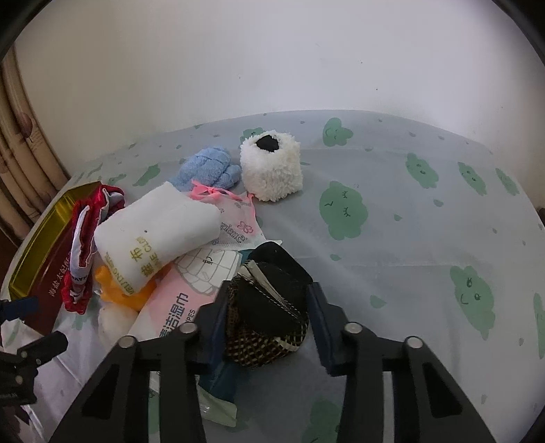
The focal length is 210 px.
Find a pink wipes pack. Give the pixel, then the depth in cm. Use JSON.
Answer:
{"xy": [182, 302], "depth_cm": 11.5}

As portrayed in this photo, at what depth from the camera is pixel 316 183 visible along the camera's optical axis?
21.9cm

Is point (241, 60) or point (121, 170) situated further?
point (121, 170)

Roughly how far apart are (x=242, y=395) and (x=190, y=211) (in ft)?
0.399

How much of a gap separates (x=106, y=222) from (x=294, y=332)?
0.472 feet

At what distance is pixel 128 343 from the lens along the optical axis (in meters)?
0.058

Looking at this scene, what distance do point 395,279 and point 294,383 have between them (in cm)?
10.0

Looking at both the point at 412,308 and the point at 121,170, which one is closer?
the point at 412,308

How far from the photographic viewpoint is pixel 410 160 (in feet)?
0.737

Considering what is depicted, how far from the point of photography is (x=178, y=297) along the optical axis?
11.7cm

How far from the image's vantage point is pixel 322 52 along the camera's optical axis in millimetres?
254

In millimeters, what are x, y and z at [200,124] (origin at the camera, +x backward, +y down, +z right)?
(-396, -203, -149)

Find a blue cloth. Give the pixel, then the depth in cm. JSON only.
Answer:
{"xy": [206, 166], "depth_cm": 22.1}

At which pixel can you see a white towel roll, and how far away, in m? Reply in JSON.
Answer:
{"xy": [157, 229], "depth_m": 0.117}

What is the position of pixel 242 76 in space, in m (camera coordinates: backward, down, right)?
(-0.310, -0.254, -0.050)

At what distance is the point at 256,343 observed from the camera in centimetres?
9.1

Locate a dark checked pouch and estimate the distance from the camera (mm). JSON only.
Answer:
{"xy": [272, 274], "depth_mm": 104}

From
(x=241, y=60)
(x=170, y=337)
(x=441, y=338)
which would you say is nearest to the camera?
(x=170, y=337)

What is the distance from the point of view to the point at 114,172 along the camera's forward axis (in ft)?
1.218

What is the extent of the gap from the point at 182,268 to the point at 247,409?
0.101 m

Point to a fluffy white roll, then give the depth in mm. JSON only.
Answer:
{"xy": [272, 170], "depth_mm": 189}

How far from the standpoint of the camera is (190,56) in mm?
287
